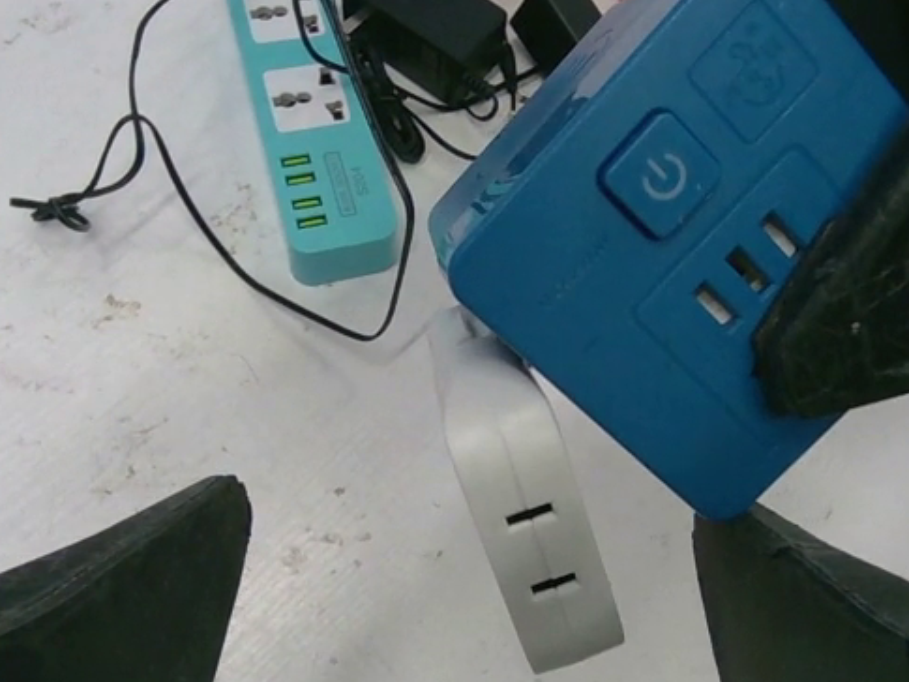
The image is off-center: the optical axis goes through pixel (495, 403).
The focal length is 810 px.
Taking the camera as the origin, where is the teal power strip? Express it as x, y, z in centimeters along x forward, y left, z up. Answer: (35.9, 7.5, 10.4)
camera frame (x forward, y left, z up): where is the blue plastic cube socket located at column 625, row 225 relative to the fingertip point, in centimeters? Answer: (-4.4, -2.2, 4.0)
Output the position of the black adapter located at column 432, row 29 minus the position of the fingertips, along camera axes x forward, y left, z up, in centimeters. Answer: (23.5, 2.5, 19.5)
